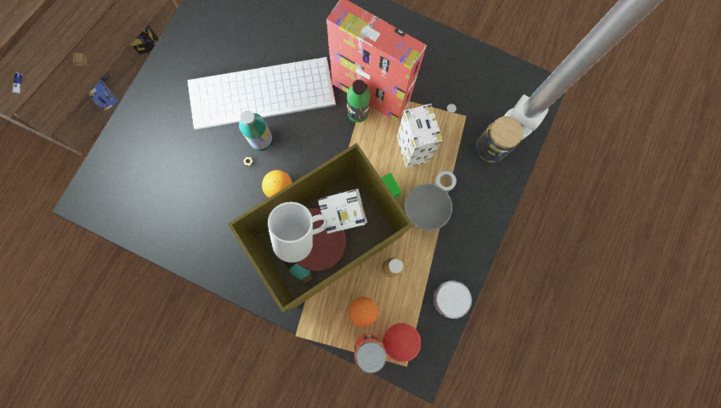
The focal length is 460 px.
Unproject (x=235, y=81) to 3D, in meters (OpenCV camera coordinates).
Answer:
(-0.318, -0.311, 1.162)

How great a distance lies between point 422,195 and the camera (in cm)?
112.4

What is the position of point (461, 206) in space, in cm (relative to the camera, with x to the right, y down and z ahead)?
(24.8, 0.5, 112.9)

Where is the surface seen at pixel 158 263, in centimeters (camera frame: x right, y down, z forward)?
(-48.1, 14.1, 109.1)

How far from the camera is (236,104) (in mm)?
1148

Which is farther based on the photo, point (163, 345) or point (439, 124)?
point (163, 345)

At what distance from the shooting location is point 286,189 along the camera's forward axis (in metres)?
0.902

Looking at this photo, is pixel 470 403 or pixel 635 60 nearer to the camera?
pixel 470 403

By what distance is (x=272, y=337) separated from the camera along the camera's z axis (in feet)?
6.081

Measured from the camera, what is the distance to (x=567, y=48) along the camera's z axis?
210.6 cm

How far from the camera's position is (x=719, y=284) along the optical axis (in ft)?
6.316

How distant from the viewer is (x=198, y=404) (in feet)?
5.916

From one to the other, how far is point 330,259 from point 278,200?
195 millimetres

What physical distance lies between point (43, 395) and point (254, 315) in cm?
86.7

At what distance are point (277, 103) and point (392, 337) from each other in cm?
63.0

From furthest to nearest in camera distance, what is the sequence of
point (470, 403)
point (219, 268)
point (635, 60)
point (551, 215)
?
point (635, 60), point (551, 215), point (470, 403), point (219, 268)

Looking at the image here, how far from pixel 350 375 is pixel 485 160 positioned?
1.108 metres

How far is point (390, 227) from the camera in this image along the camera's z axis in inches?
43.74

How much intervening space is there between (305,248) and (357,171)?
0.905 ft

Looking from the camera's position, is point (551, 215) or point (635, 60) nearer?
point (551, 215)

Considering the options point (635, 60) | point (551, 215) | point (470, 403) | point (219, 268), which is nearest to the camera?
point (219, 268)

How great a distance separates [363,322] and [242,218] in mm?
355

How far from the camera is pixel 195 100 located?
1.148m
